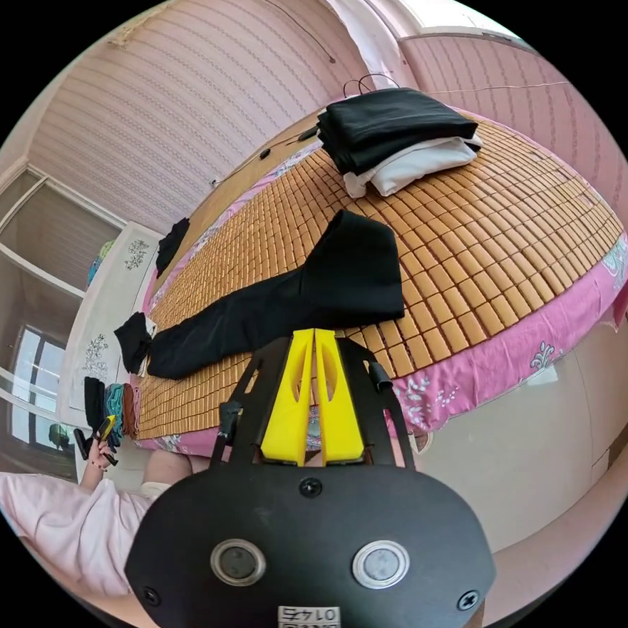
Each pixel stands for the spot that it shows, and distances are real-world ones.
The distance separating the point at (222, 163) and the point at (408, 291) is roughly 76.1 inches.
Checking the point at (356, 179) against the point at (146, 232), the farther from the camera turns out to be the point at (146, 232).
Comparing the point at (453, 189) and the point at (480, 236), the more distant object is the point at (453, 189).
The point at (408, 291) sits 10.5 inches from the camera.
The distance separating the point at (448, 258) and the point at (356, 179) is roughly 9.5 inches.
